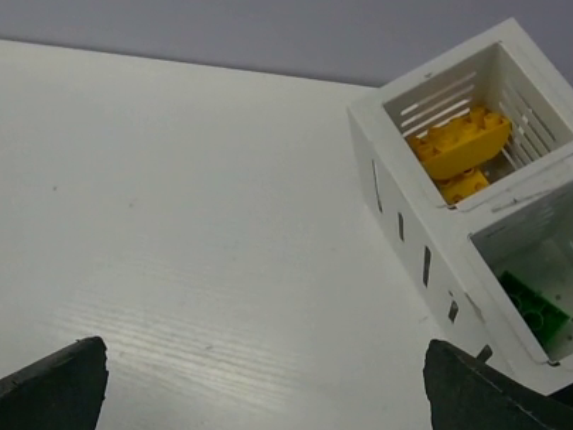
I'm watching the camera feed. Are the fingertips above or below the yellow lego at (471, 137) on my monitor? below
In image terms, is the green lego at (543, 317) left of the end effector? no
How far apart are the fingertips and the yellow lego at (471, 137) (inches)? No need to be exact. approximately 10 inches
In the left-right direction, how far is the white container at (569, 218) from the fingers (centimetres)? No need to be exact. 18 centimetres to the right
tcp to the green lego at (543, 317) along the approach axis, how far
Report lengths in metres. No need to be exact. approximately 0.12 metres
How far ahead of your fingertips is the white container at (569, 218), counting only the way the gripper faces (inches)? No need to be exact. approximately 6 inches
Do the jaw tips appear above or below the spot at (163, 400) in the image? above
